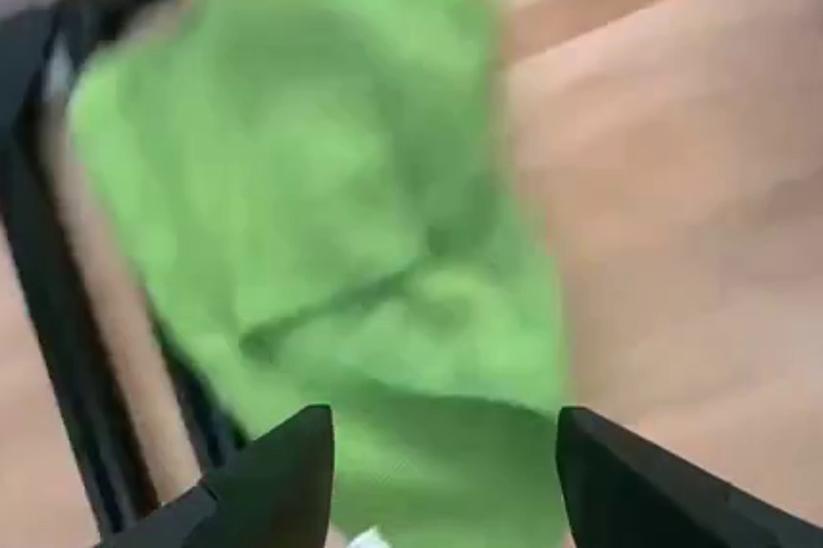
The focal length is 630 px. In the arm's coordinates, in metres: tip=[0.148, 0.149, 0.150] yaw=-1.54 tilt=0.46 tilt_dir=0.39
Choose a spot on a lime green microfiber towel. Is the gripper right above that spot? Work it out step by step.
Lime green microfiber towel: pixel (287, 131)
Going straight down, the gripper lands at: (484, 408)
Offset right in the image ≈ -0.078 m
Offset up in the image ≈ 0.112 m
Image right, in the arm's axes = (cos(yaw), sin(yaw)) = (cos(-1.54), sin(-1.54)) = (0.031, -1.000)
Image up, in the arm's axes = (-sin(yaw), cos(yaw)) = (1.000, 0.031)
Move = offset right * image right + offset up * image up = -0.078 * (0.031, -1.000) + 0.112 * (1.000, 0.031) = (0.110, 0.081) m
New position = tip + move = (0.148, 0.149) + (0.110, 0.081) = (0.258, 0.230) m
Length of the move = sqrt(0.110^2 + 0.081^2) = 0.137 m
Lined up (within 0.02 m)? 0.137 >= 0.02, so no
